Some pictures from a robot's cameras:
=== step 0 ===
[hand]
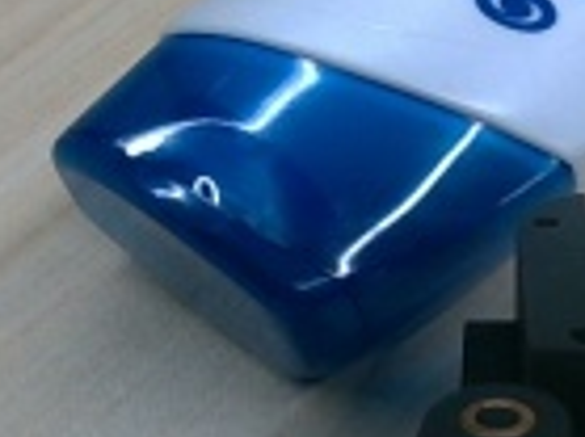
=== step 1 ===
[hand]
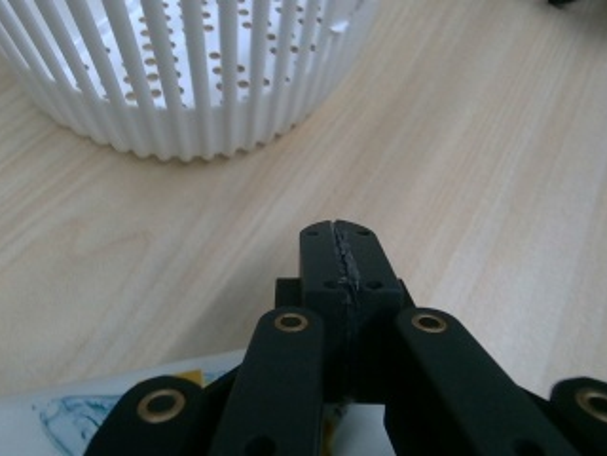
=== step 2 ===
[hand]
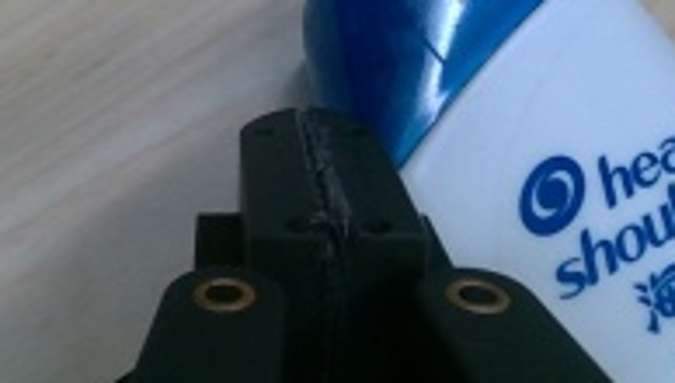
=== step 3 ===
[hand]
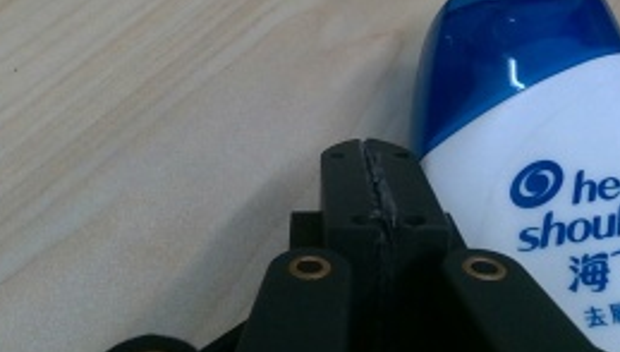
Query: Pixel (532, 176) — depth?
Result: Approximately 0.09m
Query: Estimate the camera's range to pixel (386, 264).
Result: Approximately 0.08m
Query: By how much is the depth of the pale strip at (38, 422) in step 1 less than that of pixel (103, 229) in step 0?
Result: 0.04m
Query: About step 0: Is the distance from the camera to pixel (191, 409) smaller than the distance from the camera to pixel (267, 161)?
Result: No
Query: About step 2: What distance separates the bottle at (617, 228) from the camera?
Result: Approximately 0.11m
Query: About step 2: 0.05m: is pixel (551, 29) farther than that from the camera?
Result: Yes
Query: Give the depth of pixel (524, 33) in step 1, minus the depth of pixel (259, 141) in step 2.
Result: 0.11m
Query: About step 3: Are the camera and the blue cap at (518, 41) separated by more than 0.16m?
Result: No
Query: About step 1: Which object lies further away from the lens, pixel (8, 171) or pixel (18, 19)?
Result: Pixel (8, 171)
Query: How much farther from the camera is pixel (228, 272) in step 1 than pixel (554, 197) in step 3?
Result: 0.04m
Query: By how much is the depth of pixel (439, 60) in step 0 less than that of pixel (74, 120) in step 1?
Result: 0.02m
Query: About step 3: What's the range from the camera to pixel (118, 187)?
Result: Approximately 0.12m
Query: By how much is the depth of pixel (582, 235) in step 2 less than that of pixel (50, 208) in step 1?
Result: 0.02m
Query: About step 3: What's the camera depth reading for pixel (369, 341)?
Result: Approximately 0.08m
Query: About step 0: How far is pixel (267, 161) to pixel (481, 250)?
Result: Approximately 0.03m
